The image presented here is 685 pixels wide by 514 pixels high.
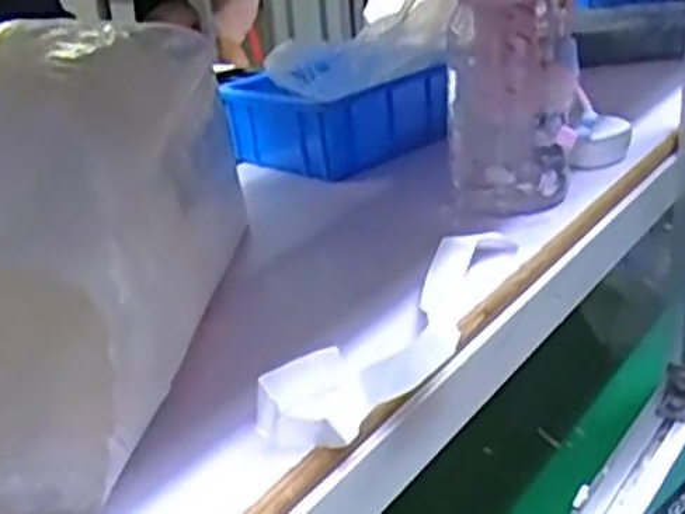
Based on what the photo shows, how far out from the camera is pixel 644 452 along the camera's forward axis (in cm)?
76.7

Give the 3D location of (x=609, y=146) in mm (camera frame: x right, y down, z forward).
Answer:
(192, -79, 694)

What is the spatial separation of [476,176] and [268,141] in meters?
0.190

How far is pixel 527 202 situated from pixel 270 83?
220 millimetres

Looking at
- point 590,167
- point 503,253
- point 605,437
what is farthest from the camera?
point 605,437

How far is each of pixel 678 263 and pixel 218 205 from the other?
41.7 centimetres

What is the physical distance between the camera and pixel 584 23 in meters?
1.017

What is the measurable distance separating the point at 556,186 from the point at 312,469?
0.971ft

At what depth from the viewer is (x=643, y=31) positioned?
956 millimetres

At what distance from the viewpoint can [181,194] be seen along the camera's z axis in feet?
1.553

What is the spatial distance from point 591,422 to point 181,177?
461mm

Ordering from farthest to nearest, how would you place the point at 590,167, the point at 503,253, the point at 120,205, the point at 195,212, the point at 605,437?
the point at 605,437, the point at 590,167, the point at 503,253, the point at 195,212, the point at 120,205

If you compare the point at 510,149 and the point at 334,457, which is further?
the point at 510,149

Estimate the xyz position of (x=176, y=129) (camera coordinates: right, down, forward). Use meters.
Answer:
(-0.086, -0.066, 0.489)

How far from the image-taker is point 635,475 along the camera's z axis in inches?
29.39

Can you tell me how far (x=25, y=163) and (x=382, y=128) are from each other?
0.396 meters

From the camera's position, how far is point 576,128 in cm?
60.1

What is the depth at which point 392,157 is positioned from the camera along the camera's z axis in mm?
772

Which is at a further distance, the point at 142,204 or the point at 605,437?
the point at 605,437

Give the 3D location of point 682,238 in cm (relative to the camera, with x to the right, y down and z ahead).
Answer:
(26.7, -1.5, 75.9)

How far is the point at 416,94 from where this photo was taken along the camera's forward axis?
76.0 centimetres

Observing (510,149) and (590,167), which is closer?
(510,149)

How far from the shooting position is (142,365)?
398 millimetres
